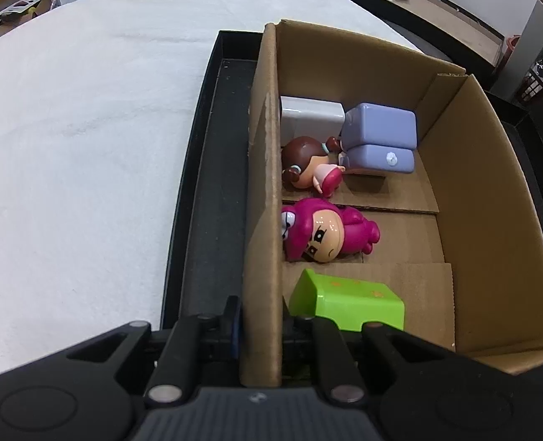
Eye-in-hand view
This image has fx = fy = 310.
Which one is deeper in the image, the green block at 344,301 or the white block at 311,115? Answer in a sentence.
As for the white block at 311,115 and the green block at 344,301, the farther away is the white block.

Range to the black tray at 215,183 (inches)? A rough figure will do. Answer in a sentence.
Along the camera's viewing axis, the black tray at 215,183 is 9 in out.

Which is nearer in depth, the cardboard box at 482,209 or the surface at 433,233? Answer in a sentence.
In the depth comparison of the cardboard box at 482,209 and the surface at 433,233, the closer one is the cardboard box at 482,209.

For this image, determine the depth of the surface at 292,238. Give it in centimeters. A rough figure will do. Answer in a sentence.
The surface at 292,238 lies at roughly 18 cm from the camera.

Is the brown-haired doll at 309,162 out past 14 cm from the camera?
Yes.

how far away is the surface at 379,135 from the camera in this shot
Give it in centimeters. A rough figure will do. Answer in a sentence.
Along the camera's viewing axis, the surface at 379,135 is 19 cm out.

